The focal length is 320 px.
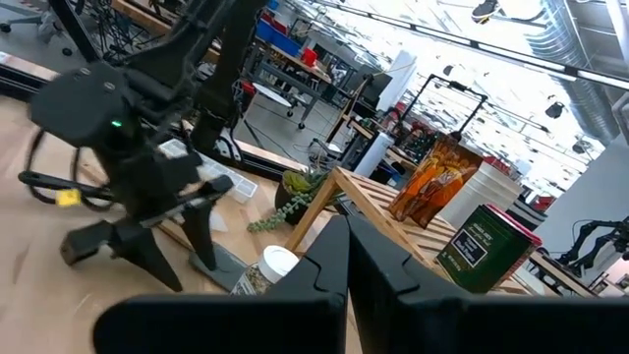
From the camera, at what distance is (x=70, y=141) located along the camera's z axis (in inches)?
10.34

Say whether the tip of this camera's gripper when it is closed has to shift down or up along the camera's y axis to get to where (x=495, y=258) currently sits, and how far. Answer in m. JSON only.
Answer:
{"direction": "down", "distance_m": 0.064}

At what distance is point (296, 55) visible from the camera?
412.1 centimetres

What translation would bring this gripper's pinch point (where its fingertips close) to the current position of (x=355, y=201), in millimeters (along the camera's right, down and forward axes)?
(47, 14, 339)

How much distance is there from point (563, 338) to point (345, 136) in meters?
4.069

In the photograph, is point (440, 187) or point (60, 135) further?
point (440, 187)

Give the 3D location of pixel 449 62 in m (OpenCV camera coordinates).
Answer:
(1.960, -1.665, 4.613)

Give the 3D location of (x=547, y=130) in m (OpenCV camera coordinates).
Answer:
(3.003, -0.609, 4.080)

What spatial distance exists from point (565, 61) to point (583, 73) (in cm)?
26.3

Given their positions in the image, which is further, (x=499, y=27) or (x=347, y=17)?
(x=347, y=17)

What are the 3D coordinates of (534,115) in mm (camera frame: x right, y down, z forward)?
(2869, -810, 4144)

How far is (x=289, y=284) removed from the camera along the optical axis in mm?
62

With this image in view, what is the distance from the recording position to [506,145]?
14.095 feet

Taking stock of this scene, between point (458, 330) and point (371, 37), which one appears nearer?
point (458, 330)

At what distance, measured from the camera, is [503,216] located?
0.347m

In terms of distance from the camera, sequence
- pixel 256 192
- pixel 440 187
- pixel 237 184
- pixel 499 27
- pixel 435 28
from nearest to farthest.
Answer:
pixel 440 187 → pixel 237 184 → pixel 256 192 → pixel 499 27 → pixel 435 28

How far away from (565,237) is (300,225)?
438.7cm

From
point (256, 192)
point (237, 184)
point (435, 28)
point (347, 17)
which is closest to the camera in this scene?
point (237, 184)

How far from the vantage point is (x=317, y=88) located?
4.503m

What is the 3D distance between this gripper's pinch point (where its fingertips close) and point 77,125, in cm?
26.8

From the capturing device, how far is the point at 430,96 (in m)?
3.806

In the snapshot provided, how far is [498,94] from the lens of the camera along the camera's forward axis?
14.253 feet

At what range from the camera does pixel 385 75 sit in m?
3.960

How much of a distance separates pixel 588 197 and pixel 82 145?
4829 millimetres

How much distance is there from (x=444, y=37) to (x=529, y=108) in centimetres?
149.2

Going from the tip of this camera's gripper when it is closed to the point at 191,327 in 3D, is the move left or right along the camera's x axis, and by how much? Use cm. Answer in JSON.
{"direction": "left", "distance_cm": 2.4}

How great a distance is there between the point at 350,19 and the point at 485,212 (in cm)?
541.2
